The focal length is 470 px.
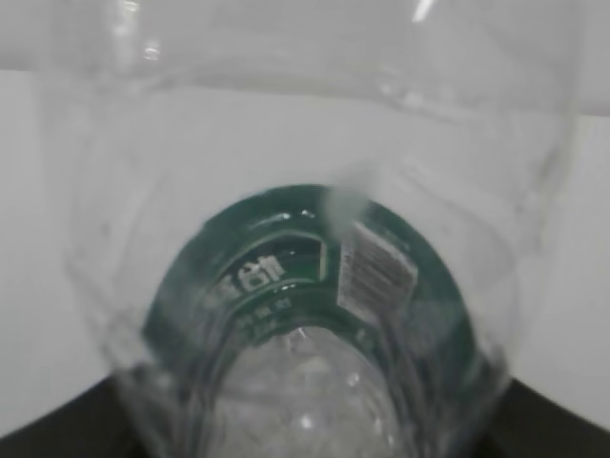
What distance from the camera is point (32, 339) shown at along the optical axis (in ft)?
0.568

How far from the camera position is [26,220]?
21.9 centimetres

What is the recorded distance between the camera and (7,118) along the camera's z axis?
0.923ft

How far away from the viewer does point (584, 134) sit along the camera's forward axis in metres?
0.305

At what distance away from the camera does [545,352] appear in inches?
7.17

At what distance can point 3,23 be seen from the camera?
33.9 centimetres

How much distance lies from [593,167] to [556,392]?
0.532 ft

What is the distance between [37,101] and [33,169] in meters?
0.073

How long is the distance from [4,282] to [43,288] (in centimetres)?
1.7

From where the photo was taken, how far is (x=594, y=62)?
1.105ft

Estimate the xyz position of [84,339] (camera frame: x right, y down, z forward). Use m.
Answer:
(-0.083, 0.047, 0.175)

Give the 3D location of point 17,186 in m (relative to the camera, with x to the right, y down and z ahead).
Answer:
(-0.145, -0.013, 0.237)

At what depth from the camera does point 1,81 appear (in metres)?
0.315

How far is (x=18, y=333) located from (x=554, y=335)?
0.206m

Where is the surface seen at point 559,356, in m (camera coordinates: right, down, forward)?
(0.097, 0.056, 0.181)

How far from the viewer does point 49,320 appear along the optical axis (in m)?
0.180

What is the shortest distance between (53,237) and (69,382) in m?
0.076

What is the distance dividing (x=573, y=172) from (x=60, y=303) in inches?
10.76
